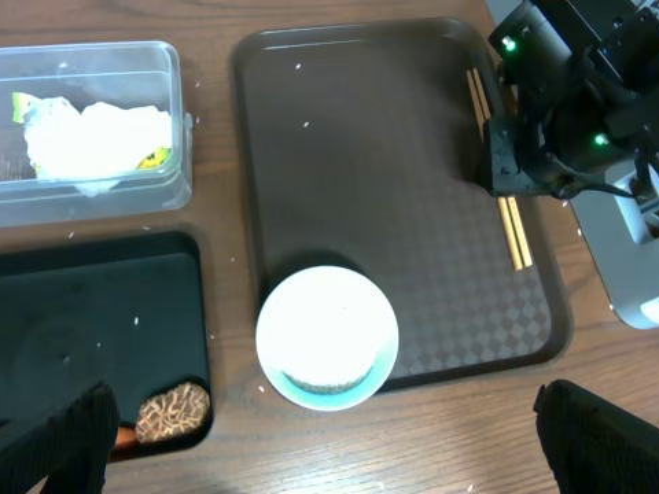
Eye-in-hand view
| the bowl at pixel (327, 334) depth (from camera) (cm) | 41 |
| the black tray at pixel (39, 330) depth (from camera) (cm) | 41 |
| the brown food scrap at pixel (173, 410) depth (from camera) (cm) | 37 |
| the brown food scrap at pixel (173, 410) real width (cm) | 4 |
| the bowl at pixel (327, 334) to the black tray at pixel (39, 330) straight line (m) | 0.26 |
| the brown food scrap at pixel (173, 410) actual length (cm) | 6 |
